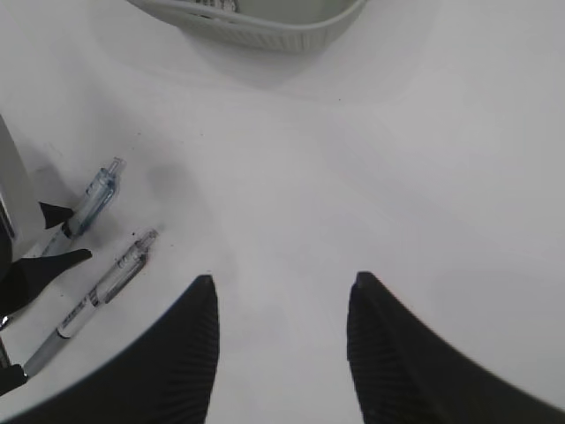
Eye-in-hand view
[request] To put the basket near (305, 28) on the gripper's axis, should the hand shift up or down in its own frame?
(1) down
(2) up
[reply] 2
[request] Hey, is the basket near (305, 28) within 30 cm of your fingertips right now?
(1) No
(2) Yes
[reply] 2
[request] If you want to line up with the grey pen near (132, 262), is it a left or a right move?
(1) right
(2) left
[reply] 2
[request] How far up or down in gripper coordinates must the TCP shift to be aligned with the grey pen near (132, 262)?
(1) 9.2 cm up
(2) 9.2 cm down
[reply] 2
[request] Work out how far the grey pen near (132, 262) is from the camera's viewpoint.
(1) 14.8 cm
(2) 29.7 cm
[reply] 2
